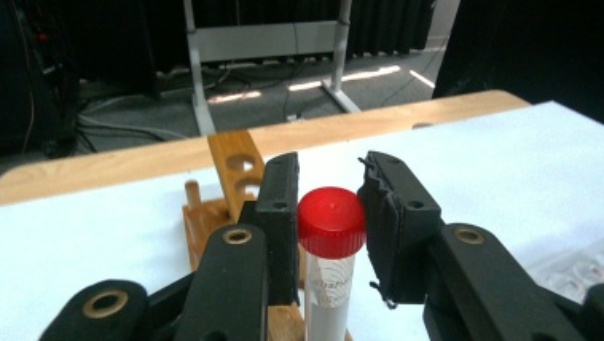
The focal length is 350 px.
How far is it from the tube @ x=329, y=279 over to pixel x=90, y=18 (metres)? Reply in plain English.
From the tube @ x=329, y=279 to pixel x=90, y=18 it is 1.82 meters.
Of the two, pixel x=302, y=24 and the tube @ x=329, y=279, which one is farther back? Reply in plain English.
Seen from the camera, of pixel x=302, y=24 and the tube @ x=329, y=279 the further one is pixel x=302, y=24.
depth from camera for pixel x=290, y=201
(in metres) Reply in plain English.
The camera sees pixel x=290, y=201 at a depth of 0.08 meters.
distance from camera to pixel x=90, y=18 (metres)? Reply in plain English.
Relative to the camera, pixel x=90, y=18 sits at a depth of 1.50 meters.
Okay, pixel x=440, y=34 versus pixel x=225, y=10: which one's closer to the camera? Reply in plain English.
Pixel x=440, y=34 and pixel x=225, y=10 differ in depth, and the closer of them is pixel x=225, y=10.
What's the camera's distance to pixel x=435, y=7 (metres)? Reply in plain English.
Relative to the camera, pixel x=435, y=7 sits at a depth of 2.46 meters.
